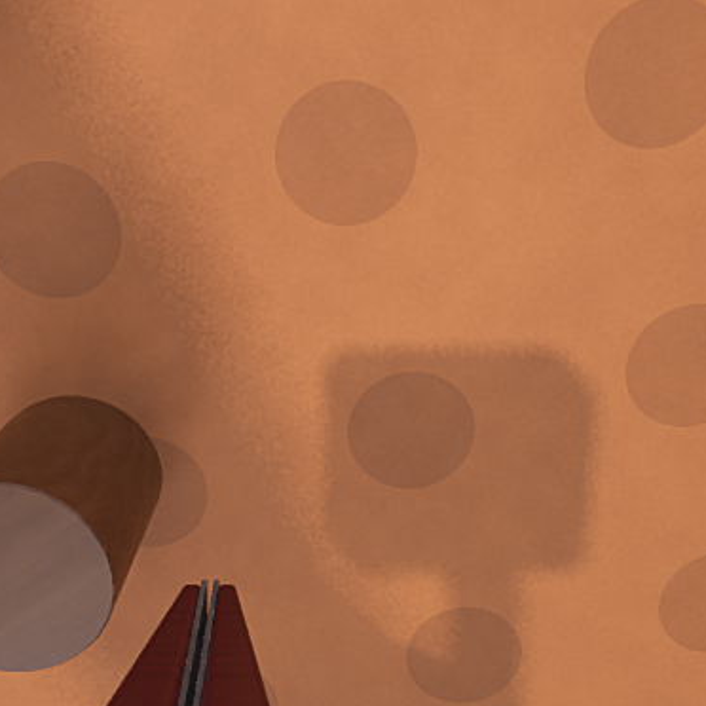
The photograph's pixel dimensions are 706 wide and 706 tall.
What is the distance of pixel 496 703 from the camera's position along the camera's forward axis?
15.0 cm

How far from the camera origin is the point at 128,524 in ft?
0.342

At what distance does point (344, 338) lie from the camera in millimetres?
120

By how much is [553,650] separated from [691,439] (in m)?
0.054

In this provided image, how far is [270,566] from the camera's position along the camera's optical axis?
13.5 centimetres

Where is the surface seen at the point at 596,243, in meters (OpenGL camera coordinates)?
(0.043, 0.020, -0.117)

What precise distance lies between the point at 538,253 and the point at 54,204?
8.6 cm

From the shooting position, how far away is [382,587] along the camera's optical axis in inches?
5.44

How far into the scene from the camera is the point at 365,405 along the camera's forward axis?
0.409 ft

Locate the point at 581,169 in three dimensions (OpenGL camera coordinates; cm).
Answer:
(4.0, 3.2, -11.3)

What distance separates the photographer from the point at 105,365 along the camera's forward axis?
11.9 centimetres

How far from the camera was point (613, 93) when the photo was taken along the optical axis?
0.109 m

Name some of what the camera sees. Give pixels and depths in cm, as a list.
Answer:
- cylinder [31, 538]: 9.3 cm
